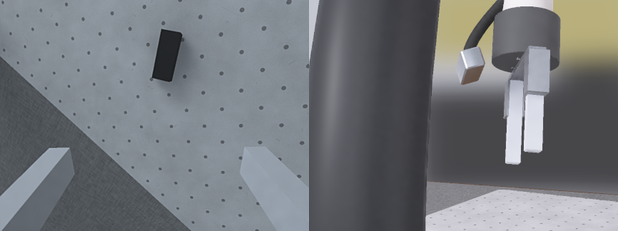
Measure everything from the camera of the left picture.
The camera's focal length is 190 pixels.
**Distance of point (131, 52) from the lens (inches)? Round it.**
8 inches

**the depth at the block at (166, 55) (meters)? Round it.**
0.17 meters

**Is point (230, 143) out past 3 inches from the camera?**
yes

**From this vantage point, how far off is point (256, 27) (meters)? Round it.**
0.16 meters

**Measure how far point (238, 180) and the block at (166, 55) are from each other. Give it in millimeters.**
146 millimeters

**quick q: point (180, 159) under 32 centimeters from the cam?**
yes

